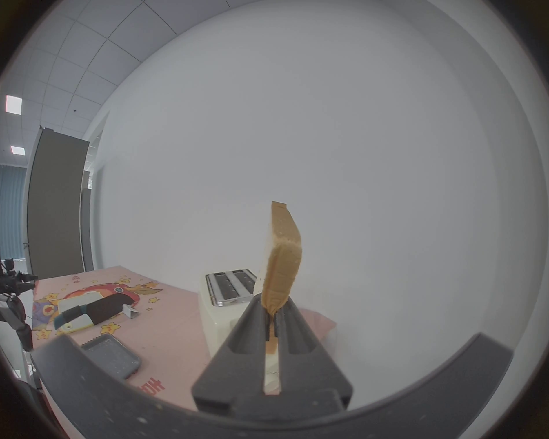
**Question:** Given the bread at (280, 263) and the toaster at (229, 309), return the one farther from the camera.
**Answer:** The toaster

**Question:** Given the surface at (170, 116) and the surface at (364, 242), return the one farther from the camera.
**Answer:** The surface at (170, 116)

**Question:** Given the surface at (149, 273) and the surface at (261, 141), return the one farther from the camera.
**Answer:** The surface at (149, 273)

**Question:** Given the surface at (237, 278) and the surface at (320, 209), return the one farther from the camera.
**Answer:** The surface at (320, 209)

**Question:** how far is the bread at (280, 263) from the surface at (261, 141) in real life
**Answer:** 471 mm

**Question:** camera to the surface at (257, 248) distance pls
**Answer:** 446 mm

